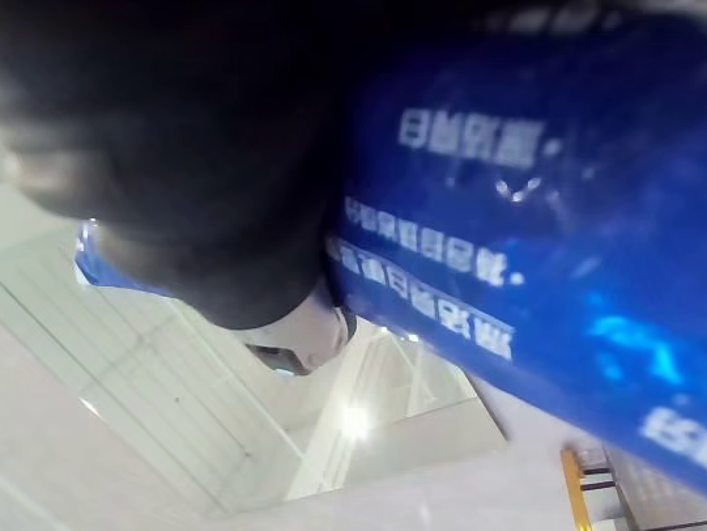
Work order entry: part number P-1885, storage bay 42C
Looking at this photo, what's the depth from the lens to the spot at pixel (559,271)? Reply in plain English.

Depth: 49 mm.

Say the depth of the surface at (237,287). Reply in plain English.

About 73 mm from the camera.

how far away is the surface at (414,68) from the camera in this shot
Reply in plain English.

I'd estimate 60 mm.

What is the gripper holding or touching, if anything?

It seems to be touching or holding a shiny blue package with white printing.

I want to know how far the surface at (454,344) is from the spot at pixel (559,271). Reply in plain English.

I'd say 23 mm.

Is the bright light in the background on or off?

It is on.

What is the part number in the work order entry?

P-1885

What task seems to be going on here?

A shiny packaged item seems to be being handled or moved.

